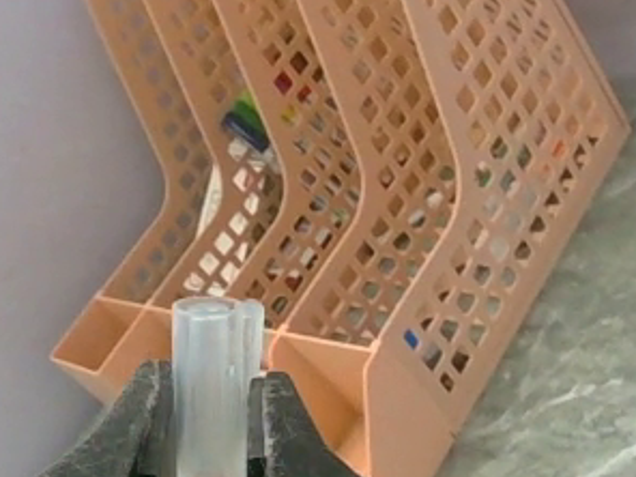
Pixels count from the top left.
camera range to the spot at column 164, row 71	758 mm
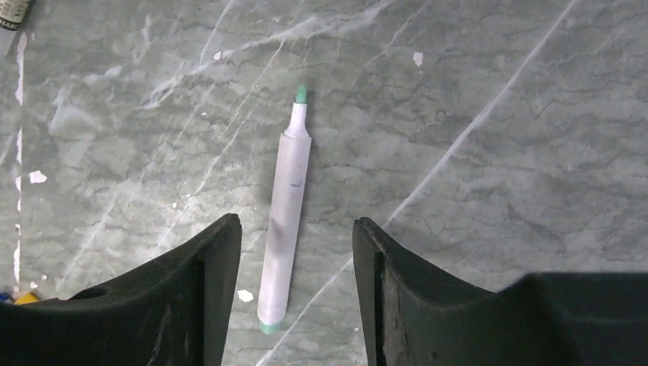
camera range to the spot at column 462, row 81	150 mm
